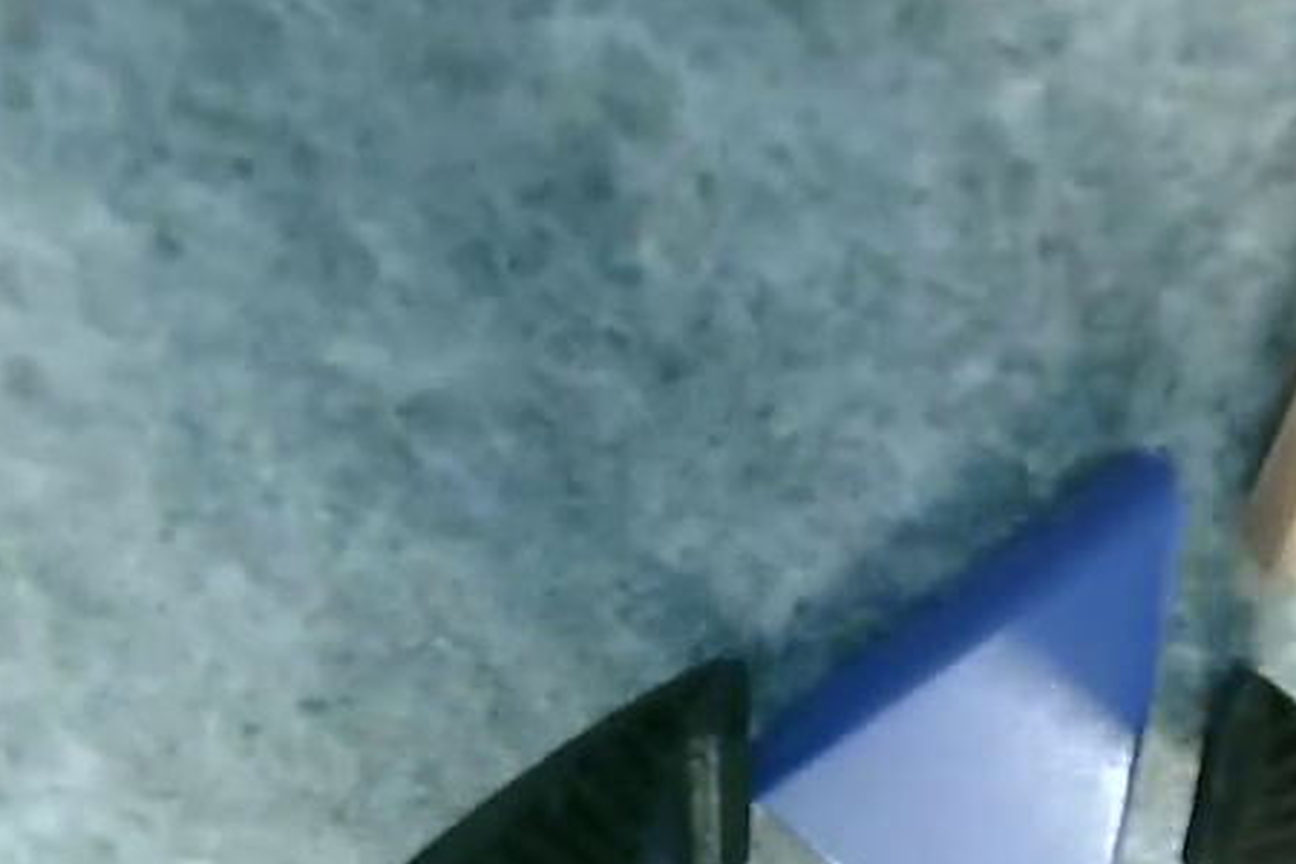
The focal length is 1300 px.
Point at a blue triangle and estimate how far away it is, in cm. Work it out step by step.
Position in the image: (954, 767)
Edge pixels: (799, 700), (1133, 765)
Size in pixels = √((1133 − 799)² + (765 − 700)²) = 340 px
Actual size ≈ 2.9 cm
Distance = focal length × actual size / size in pixels = 1300 × 2.9 / 340 = 11.1 cm
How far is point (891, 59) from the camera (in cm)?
9.6
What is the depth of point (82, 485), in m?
0.111
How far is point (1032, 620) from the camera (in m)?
0.105
